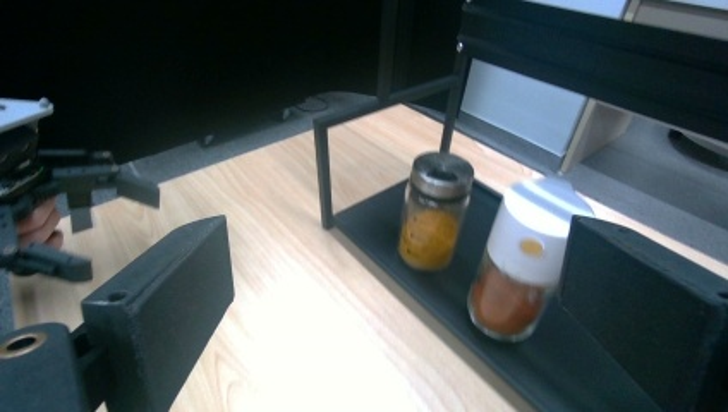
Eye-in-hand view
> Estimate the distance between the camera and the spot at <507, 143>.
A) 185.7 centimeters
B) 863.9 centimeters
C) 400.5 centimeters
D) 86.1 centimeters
A
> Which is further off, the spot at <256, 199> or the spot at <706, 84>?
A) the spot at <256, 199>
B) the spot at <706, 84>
A
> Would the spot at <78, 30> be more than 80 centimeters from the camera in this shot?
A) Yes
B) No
A
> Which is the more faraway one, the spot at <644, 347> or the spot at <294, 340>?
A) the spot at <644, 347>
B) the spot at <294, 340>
B
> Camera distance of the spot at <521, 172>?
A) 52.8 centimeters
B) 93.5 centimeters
A
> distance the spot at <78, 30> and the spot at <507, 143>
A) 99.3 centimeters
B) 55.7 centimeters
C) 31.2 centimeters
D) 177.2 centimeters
D
